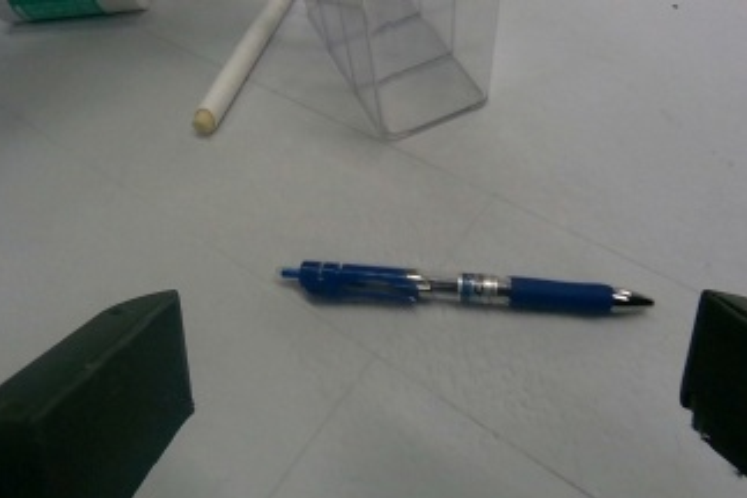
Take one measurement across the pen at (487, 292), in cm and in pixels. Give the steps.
Real size ≈ 15.1 cm
Opposite edges: (280, 276), (654, 305)
Apparent size = √((654 - 280)² + (305 - 276)²) = 375 px
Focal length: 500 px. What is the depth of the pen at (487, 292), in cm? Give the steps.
Distance from the camera = focal length × real size / apparent size = 500 × 15.1 / 375 = 20.1 cm
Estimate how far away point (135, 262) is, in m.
0.233
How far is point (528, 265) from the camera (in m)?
0.213
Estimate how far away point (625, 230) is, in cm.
21.7
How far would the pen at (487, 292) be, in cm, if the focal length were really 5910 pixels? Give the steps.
Distance from the camera = focal length × real size / apparent size = 5910 × 15.1 / 375 = 238.0 cm
